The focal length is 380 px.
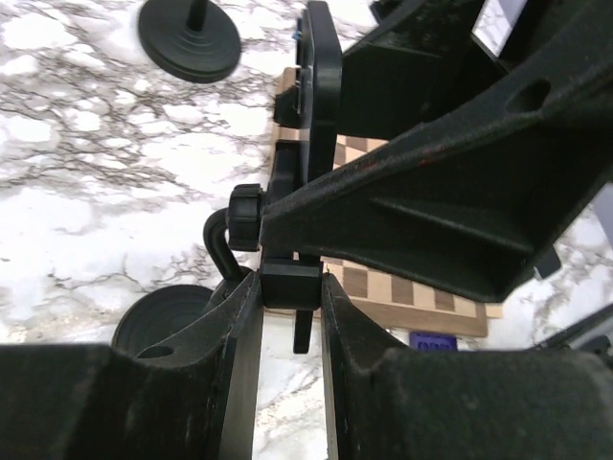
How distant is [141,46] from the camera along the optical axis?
393mm

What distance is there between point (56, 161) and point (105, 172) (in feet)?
0.127

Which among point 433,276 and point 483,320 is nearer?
point 433,276

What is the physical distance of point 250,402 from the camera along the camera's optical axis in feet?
0.346

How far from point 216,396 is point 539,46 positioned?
147mm

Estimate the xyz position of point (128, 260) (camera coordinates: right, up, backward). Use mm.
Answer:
(-157, -22, -325)

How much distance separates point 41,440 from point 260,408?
338mm

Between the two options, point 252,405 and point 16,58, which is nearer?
point 252,405

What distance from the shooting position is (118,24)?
0.389 m

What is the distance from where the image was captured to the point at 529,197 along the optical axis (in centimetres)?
10.7

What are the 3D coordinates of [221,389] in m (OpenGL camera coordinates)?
(-0.017, -0.030, -0.071)

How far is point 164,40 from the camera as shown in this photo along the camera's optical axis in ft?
1.276

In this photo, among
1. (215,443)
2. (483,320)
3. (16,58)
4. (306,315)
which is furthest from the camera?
(483,320)

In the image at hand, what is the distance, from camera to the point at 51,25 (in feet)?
1.174

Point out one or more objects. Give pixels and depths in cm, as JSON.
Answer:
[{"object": "clamp plate", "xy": [321, 97], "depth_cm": 9.4}]

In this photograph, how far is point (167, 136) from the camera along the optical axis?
37.6 centimetres

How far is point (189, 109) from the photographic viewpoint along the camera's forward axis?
0.396m

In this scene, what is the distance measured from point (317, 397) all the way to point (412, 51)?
0.315 meters
